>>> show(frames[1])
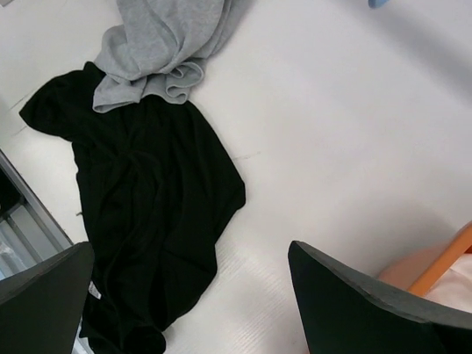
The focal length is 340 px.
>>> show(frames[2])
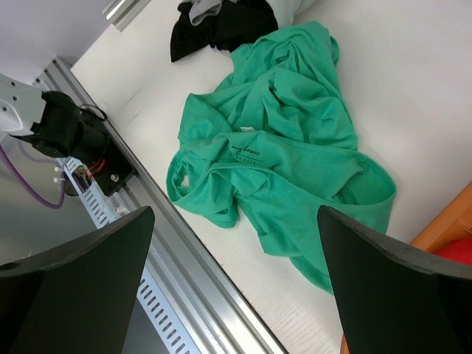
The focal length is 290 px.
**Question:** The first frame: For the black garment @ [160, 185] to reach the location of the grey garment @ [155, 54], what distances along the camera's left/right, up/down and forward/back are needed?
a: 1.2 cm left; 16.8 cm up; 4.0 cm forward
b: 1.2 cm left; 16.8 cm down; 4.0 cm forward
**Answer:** a

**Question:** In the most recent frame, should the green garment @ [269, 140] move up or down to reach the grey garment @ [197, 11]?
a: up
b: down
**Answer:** a

